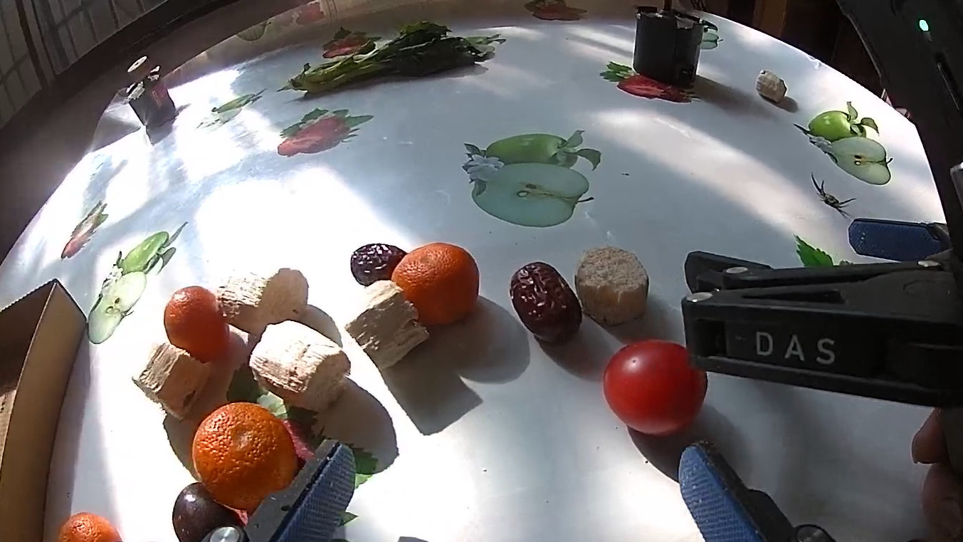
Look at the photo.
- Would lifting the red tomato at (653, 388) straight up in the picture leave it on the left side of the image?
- No
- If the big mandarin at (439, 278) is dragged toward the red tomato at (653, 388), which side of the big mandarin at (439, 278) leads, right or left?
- Right
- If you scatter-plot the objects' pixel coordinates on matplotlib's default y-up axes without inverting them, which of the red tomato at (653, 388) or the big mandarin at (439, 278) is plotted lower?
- The big mandarin
